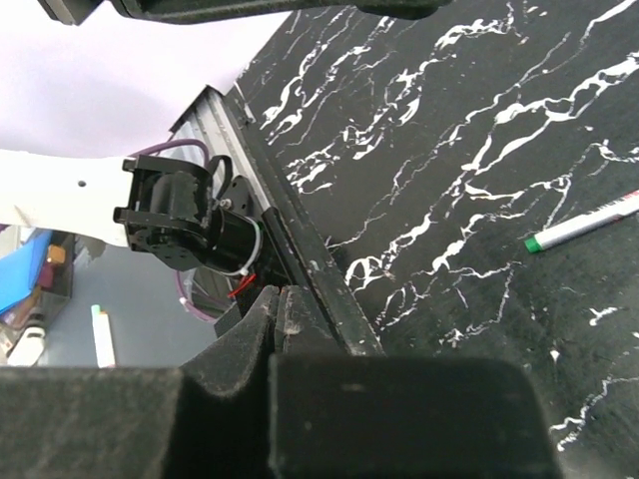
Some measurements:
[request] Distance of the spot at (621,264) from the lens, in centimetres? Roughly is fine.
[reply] Estimated at 26 cm.
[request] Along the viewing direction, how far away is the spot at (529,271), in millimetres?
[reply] 289 mm from the camera.
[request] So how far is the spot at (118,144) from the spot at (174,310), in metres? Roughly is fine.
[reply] It comes to 0.28 m.
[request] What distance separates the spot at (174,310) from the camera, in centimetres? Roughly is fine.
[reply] I'd say 52 cm.
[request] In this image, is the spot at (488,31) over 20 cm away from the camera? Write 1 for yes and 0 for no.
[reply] 1
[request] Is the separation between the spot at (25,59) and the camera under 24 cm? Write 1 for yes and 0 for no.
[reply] 0
